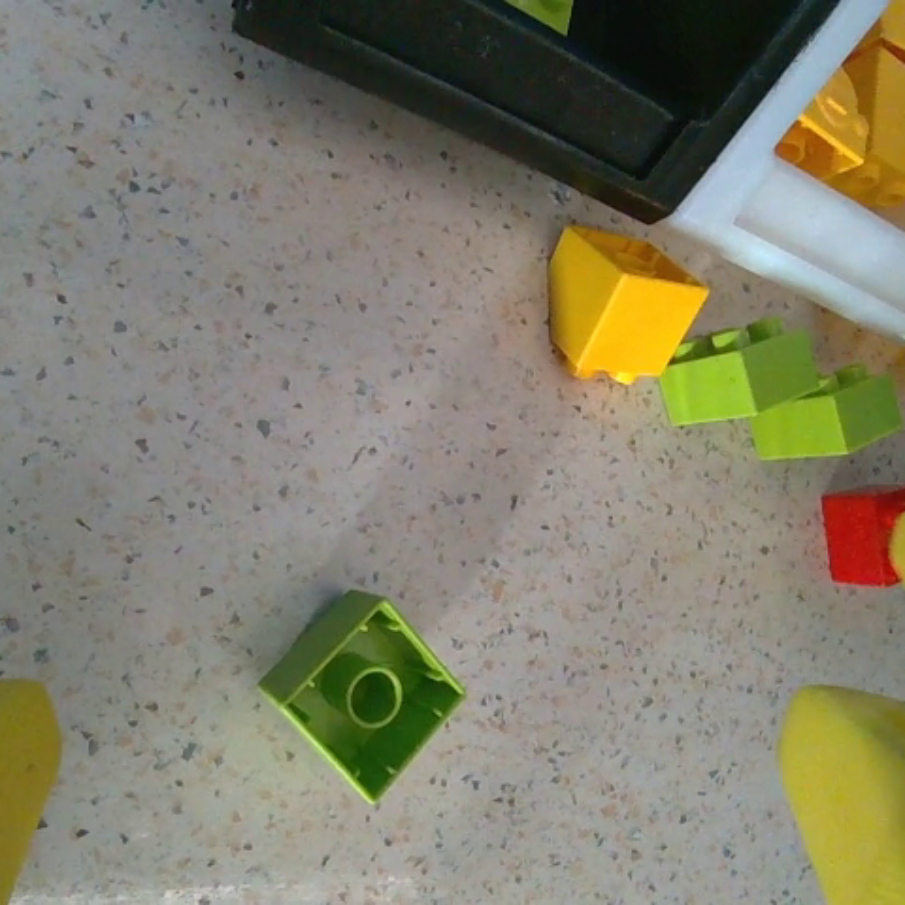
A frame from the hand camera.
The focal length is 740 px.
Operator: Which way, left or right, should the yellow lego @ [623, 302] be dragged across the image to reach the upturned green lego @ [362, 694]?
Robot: left
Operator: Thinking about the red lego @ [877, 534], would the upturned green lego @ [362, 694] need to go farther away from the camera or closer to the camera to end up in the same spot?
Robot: farther
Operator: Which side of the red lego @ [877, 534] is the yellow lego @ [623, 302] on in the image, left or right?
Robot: left
